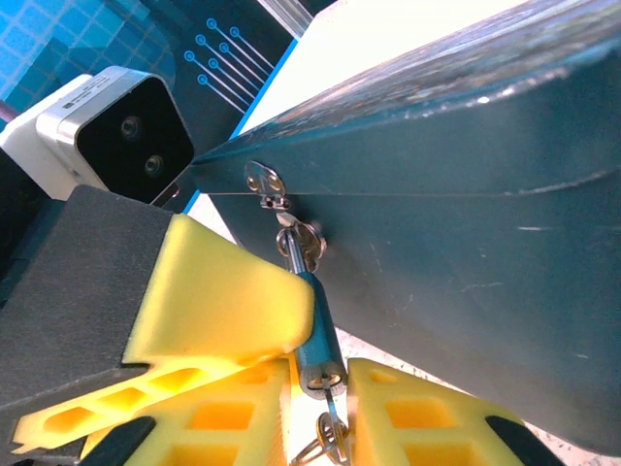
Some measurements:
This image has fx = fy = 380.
depth from camera for point (337, 255)
A. 10.8 centimetres B. 18.1 centimetres
A.
Compute the norm of the vector from point (340, 16) to point (478, 364).
A. 29.4 centimetres B. 42.2 centimetres C. 20.5 centimetres D. 60.4 centimetres
D.
how far away is point (324, 318) from the camera in this shot
A. 17.6 centimetres B. 8.7 centimetres
B.
Work out which of point (95, 133) and point (478, 364) is closer to the camera.
A. point (478, 364) B. point (95, 133)
A.
Work out how far point (340, 16) is from the camera's viewpoint.
A. 100.8 centimetres B. 57.1 centimetres C. 313.8 centimetres D. 177.8 centimetres
B.
